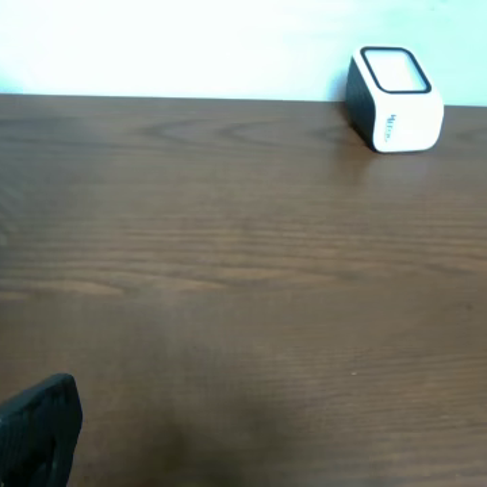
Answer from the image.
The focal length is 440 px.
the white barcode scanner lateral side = right
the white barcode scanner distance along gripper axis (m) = 0.43
